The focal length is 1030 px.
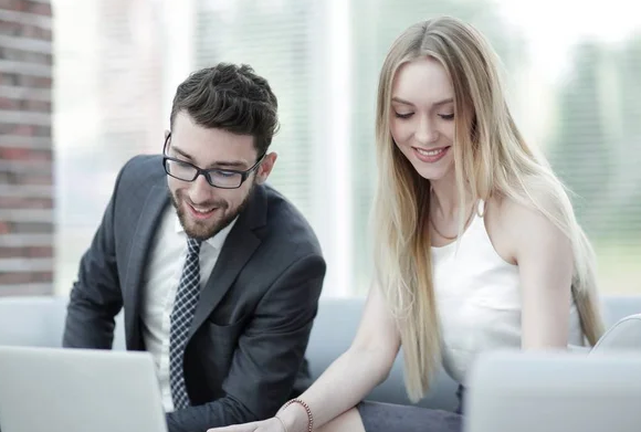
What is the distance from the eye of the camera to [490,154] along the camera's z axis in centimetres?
215

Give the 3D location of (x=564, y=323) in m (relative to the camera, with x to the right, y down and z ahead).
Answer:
(0.50, 0.22, 2.09)

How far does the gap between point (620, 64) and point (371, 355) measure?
2745mm

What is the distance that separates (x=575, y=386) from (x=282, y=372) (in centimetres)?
120

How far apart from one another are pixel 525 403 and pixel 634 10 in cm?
370

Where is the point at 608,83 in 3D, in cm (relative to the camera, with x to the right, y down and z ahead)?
(129, -60, 461)

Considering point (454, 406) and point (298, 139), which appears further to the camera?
point (298, 139)

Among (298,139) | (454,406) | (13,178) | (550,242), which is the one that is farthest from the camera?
(298,139)

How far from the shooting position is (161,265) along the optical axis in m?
2.61

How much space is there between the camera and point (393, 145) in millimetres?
2320

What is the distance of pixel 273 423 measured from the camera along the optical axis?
210cm

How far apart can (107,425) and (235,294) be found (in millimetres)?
729

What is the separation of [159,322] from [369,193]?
7.99 ft

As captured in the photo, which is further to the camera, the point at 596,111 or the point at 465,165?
the point at 596,111

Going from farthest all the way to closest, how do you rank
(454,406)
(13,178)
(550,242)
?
(13,178) → (454,406) → (550,242)

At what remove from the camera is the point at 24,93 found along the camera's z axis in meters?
4.10

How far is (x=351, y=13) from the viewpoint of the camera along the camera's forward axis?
4917 millimetres

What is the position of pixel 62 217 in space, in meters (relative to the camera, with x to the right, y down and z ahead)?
(-1.30, 0.01, 5.18)

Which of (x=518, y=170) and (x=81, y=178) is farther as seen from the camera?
(x=81, y=178)

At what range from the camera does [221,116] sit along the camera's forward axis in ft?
7.59

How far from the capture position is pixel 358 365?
2319 millimetres

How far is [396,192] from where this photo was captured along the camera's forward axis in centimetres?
236

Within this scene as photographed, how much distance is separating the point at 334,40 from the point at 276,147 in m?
0.59
